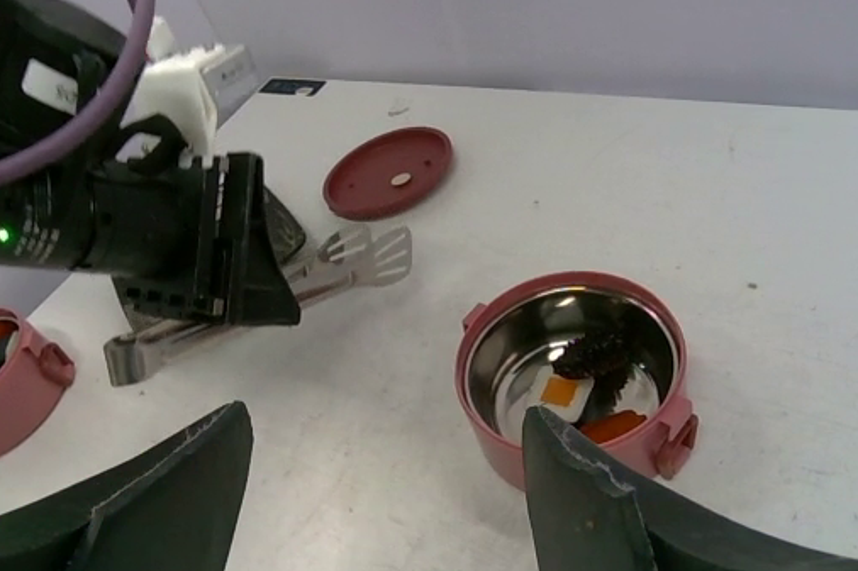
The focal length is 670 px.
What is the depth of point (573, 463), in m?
0.110
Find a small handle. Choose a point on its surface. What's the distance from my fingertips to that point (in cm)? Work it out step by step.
Where the fingertips would meet: at (384, 422), depth ≈ 14.9 cm
Small handle: at (56, 365), depth ≈ 65.5 cm
Forward = object depth - fingertip depth = 65.5 - 14.9 = 50.6 cm
Right of the fingertips ≈ -34.7 cm
Down from the fingertips ≈ 0.0 cm
Total distance = sqrt(forward^2 + right^2 + down^2) = sqrt(50.6^2 + (-34.7)^2 + 0.0^2) = 61.4 cm
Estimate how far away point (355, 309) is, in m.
0.604
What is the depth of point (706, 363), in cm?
46.1
